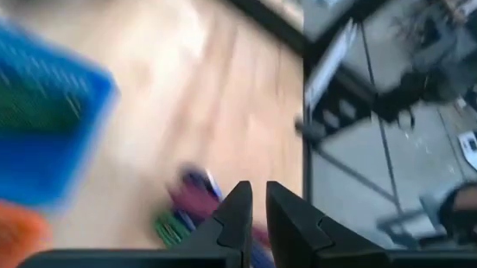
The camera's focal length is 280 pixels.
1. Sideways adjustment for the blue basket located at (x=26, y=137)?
left by 7.0 in
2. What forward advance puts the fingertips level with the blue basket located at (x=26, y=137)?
4.5 in
